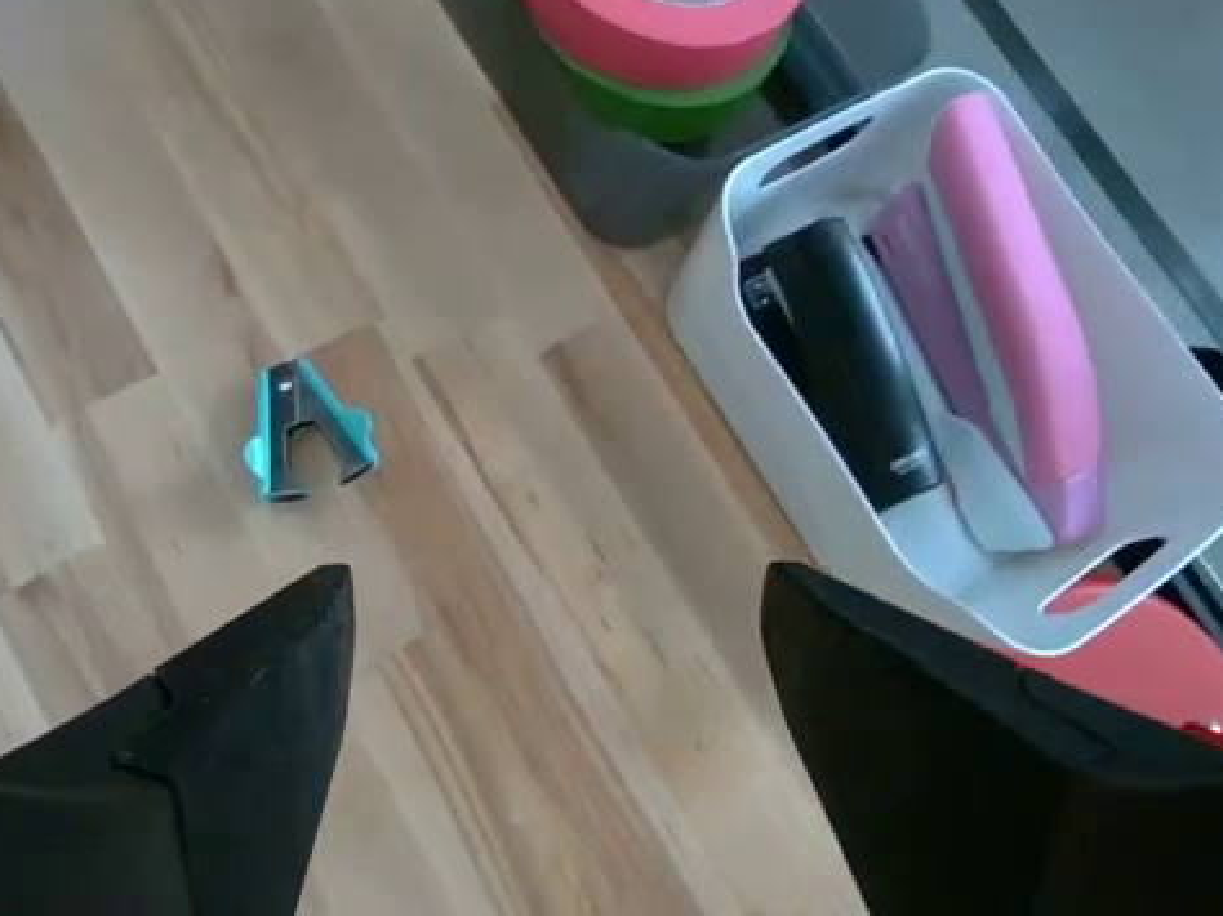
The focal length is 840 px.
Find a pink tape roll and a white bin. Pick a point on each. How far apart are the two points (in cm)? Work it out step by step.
Pink tape roll: at (669, 42), depth ≈ 30.1 cm
White bin: at (1180, 452), depth ≈ 31.4 cm
Offset across the image ≈ 24.7 cm
Depth offset = 31.4 - 30.1 = 1.3 cm
Straight-line distance = √(offset across the image² + depth offset²) = √(24.7² + 1.3²) = 24.7 cm
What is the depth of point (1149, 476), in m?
0.321
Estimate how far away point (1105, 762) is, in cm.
5.9
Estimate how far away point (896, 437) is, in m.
0.319
